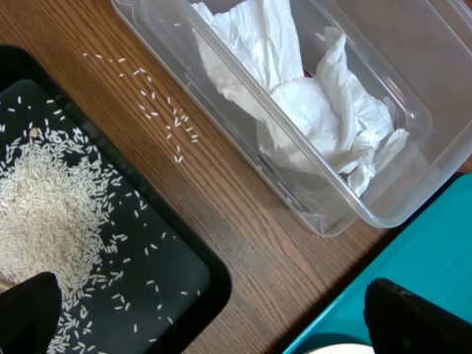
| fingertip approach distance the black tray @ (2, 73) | 220 mm |
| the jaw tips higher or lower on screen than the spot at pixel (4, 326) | higher |
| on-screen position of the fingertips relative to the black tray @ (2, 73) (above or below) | below |
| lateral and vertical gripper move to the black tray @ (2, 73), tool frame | 187 mm to the left; 32 mm up |
